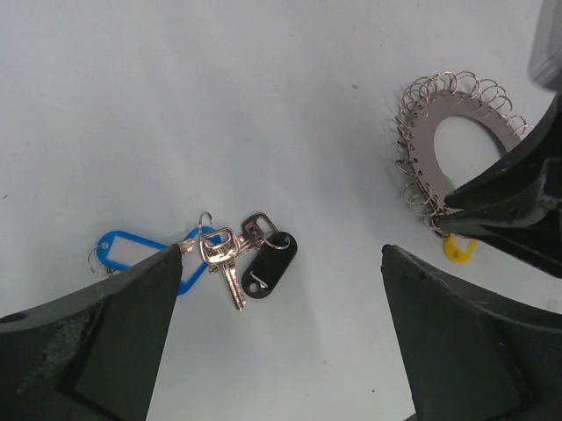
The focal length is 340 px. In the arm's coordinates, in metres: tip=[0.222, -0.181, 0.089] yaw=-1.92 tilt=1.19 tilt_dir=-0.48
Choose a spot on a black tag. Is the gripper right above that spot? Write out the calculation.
Black tag: pixel (264, 272)
Spot straight below the gripper: (244, 273)
Offset right in the picture ≈ 0.012 m
Offset up in the picture ≈ 0.001 m
Picture right, in the arm's axes = (cos(yaw), sin(yaw)) = (cos(-1.92), sin(-1.92)) = (-0.342, -0.940)
Picture up, in the arm's axes = (-sin(yaw), cos(yaw)) = (0.940, -0.342)
Move = offset right × picture right + offset up × picture up = 0.012 × (-0.342, -0.940) + 0.001 × (0.940, -0.342) = (-0.003, -0.012) m
Target = tip + move = (0.222, -0.181) + (-0.003, -0.012) = (0.219, -0.193) m
Distance to move = √((-0.003)² + (-0.012)²) = 0.012 m
Lined up (within 0.02 m)? 0.012 < 0.02, so yes
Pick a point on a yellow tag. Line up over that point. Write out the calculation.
Yellow tag: pixel (459, 247)
Spot straight below the gripper: (244, 273)
Offset right in the picture ≈ 0.178 m
Offset up in the picture ≈ 0.025 m
Picture right, in the arm's axes = (cos(yaw), sin(yaw)) = (cos(-1.92), sin(-1.92)) = (-0.342, -0.940)
Picture up, in the arm's axes = (-sin(yaw), cos(yaw)) = (0.940, -0.342)
Move = offset right × picture right + offset up × picture up = 0.178 × (-0.342, -0.940) + 0.025 × (0.940, -0.342) = (-0.037, -0.176) m
Target = tip + move = (0.222, -0.181) + (-0.037, -0.176) = (0.185, -0.357) m
Distance to move = √((-0.037)² + (-0.176)²) = 0.180 m
Already lined up (within 0.02 m)? 0.180 ≥ 0.02, so no
